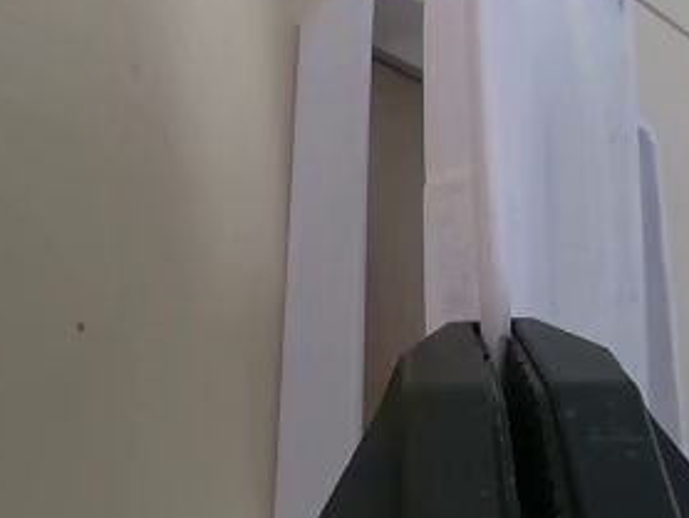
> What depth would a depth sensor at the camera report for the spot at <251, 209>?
18.1 cm
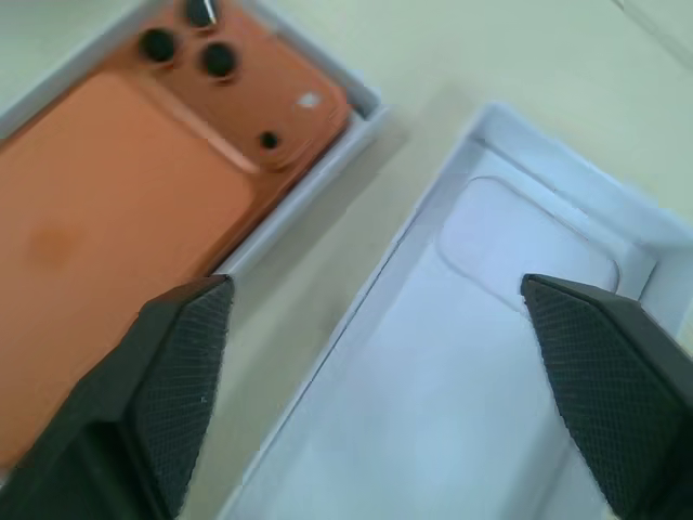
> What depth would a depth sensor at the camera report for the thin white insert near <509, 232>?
17.7 cm
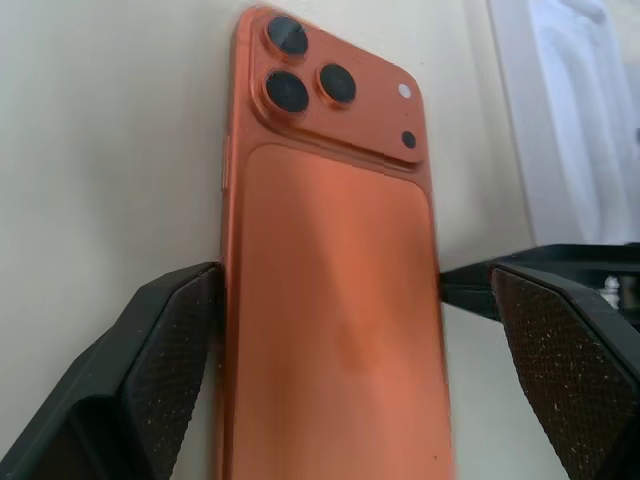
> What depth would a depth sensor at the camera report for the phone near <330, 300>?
10.8 cm
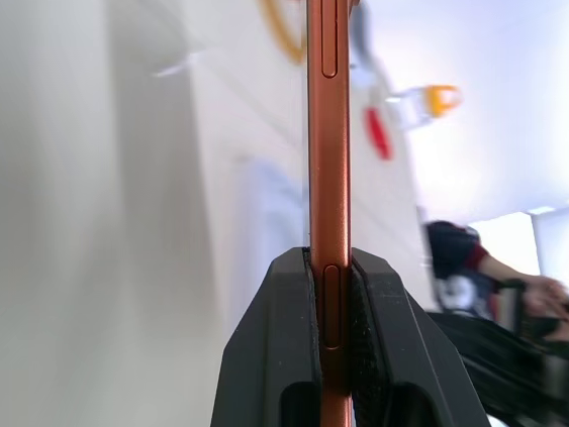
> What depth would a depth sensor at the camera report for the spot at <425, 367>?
5.9 cm
